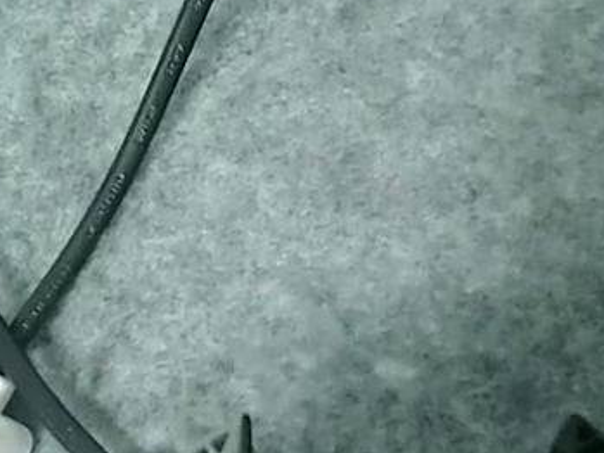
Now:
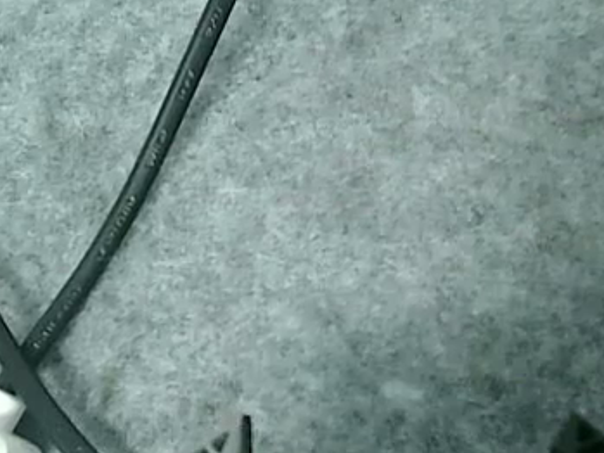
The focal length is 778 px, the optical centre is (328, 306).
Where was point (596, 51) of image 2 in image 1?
[593, 24]
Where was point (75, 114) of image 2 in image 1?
[62, 90]
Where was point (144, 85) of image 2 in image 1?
[132, 60]
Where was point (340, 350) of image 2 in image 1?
[332, 328]
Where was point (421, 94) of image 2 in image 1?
[415, 68]
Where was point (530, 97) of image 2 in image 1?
[526, 71]
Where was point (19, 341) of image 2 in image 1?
[8, 321]
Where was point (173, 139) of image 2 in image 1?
[163, 114]
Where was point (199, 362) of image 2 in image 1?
[190, 341]
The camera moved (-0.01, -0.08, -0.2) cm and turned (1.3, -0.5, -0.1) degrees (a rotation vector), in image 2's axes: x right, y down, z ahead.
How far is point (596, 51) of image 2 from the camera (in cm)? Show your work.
Same point in image 1: (593, 24)
Lens distortion: small
Corrected for the turn = (593, 24) rotated by (-1.3, 0.5, 0.1) degrees = (599, 43)
Shift in y = 43 - 51 = -8 px, too small to triangulate
Estimated depth ≈ 16.4 cm
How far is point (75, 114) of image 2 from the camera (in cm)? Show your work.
Same point in image 1: (62, 90)
Lens distortion: small
Corrected for the turn = (62, 90) rotated by (-1.3, 0.5, 0.1) degrees = (71, 109)
Shift in y = 109 - 114 = -5 px, too small to triangulate
Estimated depth ≈ 18.3 cm
